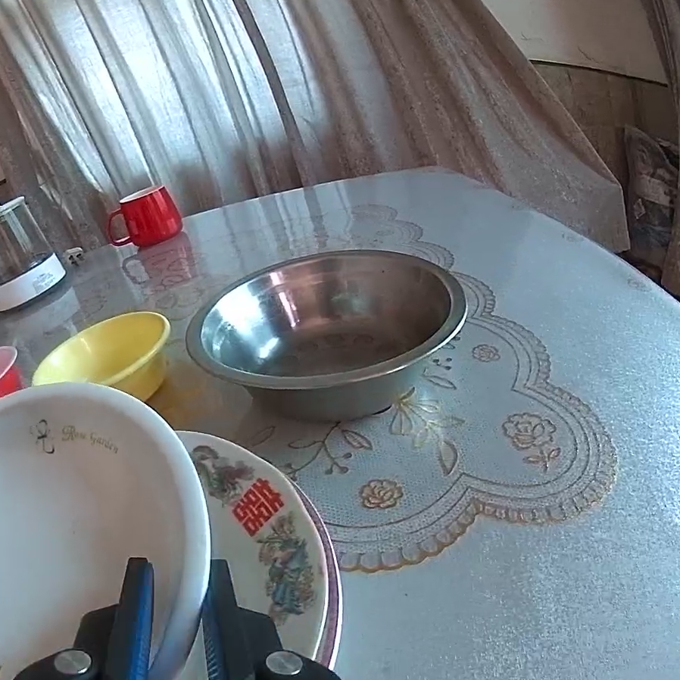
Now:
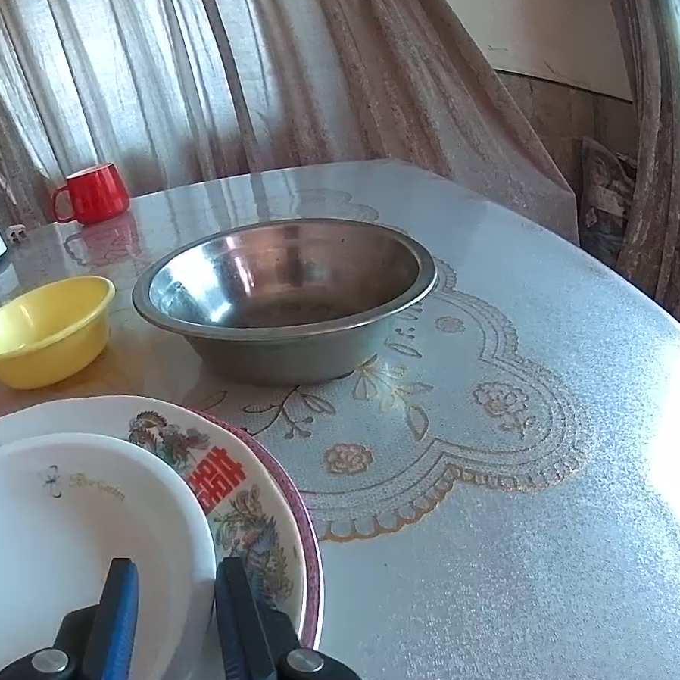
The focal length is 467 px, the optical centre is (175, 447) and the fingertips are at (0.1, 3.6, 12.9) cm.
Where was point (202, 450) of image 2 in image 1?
[248, 481]
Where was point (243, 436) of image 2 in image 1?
[286, 471]
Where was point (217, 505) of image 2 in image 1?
[260, 529]
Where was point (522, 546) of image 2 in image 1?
[534, 578]
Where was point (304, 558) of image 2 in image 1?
[327, 576]
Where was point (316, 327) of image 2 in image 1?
[352, 375]
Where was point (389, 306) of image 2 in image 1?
[422, 349]
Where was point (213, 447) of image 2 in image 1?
[257, 477]
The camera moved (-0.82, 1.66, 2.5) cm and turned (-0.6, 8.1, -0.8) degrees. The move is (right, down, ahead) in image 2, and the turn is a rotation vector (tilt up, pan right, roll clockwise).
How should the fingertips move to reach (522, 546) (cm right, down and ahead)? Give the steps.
Same point in image 1: (534, 578)
Lens distortion: too large to triangulate
Estimated depth ≈ 14.2 cm
Right of the camera ≈ 13.6 cm
Down from the camera ≈ 3.9 cm
Offset = (right, down, depth) - fingertips = (13.6, 3.9, 14.2) - (0.1, 3.6, 12.9) = (13.5, 0.3, 1.3) cm
Between the fingers? no
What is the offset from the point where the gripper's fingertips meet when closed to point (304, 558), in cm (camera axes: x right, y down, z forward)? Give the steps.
Same point in image 1: (327, 576)
Lens distortion: too large to triangulate
Estimated depth ≈ 12.3 cm
Right of the camera ≈ 3.6 cm
Down from the camera ≈ 3.1 cm
Offset = (right, down, depth) - fingertips = (3.6, 3.1, 12.3) - (0.1, 3.6, 12.9) = (3.5, -0.5, -0.6) cm
Between the fingers? maybe
